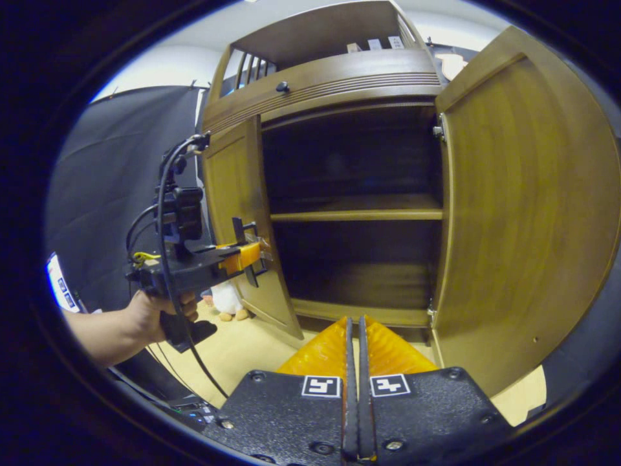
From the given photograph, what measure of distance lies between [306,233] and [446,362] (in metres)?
0.597

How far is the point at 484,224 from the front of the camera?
0.451ft

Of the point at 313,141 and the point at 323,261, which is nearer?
the point at 313,141

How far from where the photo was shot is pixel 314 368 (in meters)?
0.080

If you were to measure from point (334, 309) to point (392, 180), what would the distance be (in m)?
0.407

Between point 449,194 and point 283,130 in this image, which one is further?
point 283,130

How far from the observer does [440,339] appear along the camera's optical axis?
0.843 ft

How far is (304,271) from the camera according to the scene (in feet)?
2.204

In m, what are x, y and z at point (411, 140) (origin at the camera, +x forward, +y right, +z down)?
(0.452, 0.255, -0.284)

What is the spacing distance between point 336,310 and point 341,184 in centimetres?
38.1

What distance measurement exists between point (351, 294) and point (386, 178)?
1.187 ft

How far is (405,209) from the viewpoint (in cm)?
29.2

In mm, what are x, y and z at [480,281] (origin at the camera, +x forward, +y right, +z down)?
(142, 159, 53)

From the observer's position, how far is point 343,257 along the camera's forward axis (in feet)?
2.279

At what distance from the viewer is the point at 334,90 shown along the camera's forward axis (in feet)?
0.829

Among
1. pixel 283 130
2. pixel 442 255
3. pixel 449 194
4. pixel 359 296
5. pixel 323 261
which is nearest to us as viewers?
pixel 449 194

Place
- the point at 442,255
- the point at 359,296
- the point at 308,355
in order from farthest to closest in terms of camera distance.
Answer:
the point at 359,296 → the point at 442,255 → the point at 308,355

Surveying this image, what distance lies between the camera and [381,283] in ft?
1.743

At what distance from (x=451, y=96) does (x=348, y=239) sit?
1.858ft

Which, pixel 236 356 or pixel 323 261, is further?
pixel 323 261

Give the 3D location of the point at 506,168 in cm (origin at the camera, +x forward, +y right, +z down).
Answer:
(8.8, 13.3, -5.4)

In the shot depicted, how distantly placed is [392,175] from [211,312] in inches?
30.70

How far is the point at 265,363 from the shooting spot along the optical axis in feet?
1.307
